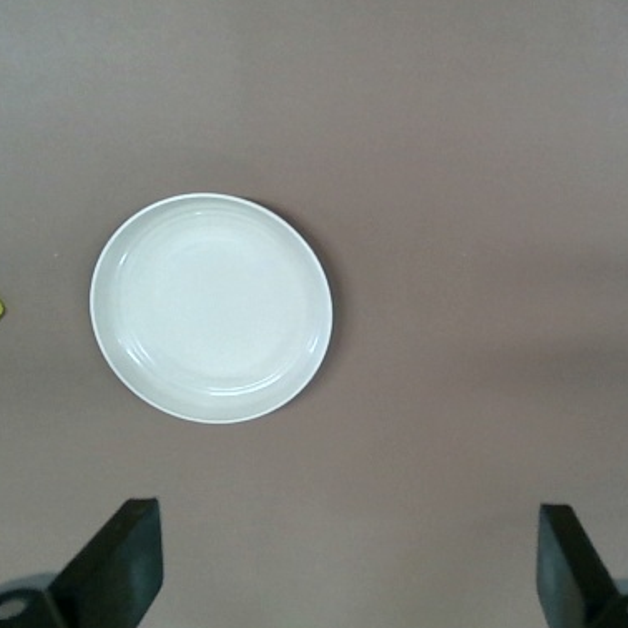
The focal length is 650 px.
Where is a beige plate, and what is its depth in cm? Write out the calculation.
Location: (211, 309)
Endpoints: (90, 308), (333, 308)
Size in pixels = 333 − 90 = 243 px
Real size ≈ 20.1 cm
Depth = focal length × real size ÷ size in pixels = 650 × 20.1 ÷ 243 = 53.8 cm
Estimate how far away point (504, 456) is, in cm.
59.9
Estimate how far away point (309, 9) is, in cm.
50.0
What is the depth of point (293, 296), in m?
0.55
